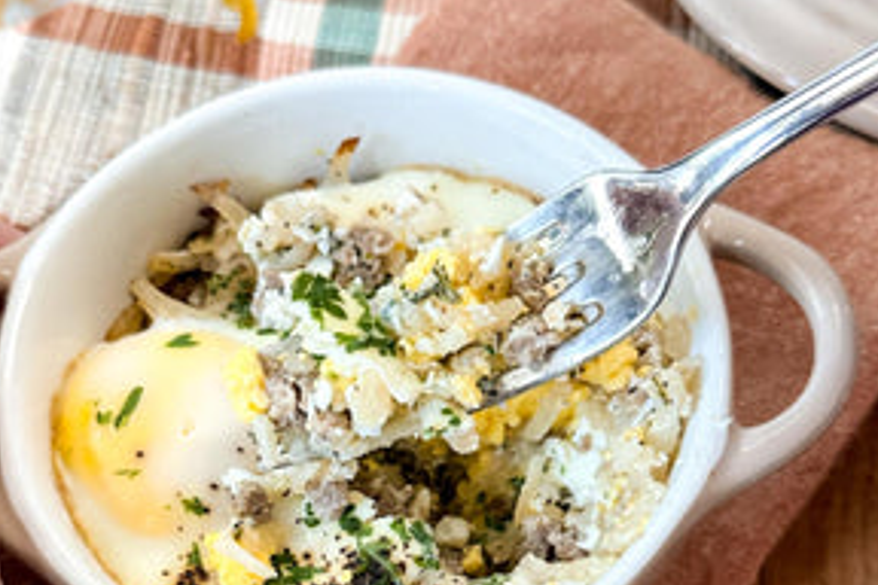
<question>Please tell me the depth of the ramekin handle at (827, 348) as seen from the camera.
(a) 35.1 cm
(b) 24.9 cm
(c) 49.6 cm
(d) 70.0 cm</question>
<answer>a</answer>
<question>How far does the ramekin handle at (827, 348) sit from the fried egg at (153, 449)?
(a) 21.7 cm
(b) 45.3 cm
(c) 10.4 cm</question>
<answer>c</answer>
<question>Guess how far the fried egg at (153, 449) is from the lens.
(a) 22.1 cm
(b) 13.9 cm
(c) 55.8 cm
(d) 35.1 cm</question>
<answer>d</answer>
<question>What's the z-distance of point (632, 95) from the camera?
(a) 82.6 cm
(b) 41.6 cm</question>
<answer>b</answer>
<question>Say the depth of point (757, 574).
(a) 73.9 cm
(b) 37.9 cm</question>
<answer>b</answer>
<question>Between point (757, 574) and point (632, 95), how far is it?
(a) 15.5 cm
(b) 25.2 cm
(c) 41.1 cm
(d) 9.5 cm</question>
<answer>d</answer>
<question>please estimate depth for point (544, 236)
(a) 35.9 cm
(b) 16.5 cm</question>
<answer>a</answer>
